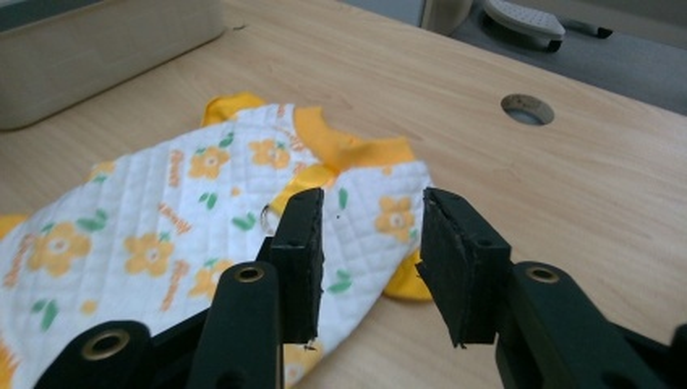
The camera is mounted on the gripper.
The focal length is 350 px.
**Who's farther from the camera here, the spot at (525, 114) or the spot at (524, 177)?**
spot at (525, 114)

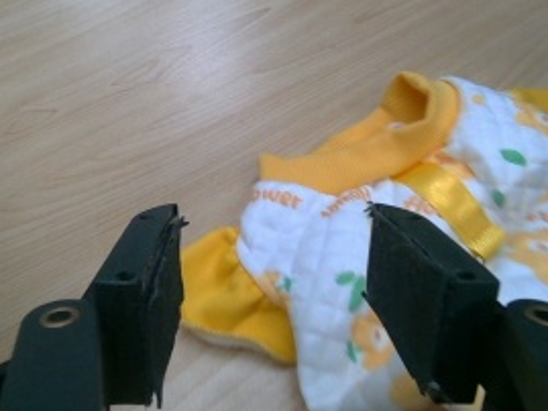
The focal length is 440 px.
**Who's farther from the camera here, the spot at (398, 204) or the spot at (412, 403)?**
spot at (398, 204)

